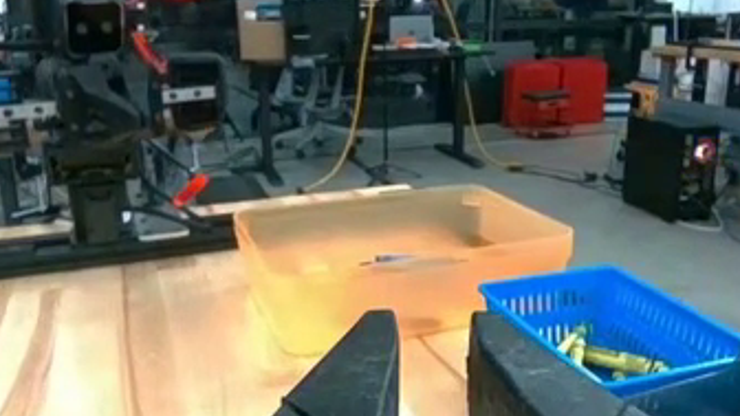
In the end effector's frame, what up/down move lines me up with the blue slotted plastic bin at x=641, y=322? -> 176 mm down
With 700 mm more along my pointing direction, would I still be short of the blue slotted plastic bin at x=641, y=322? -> No
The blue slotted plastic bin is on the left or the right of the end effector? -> right
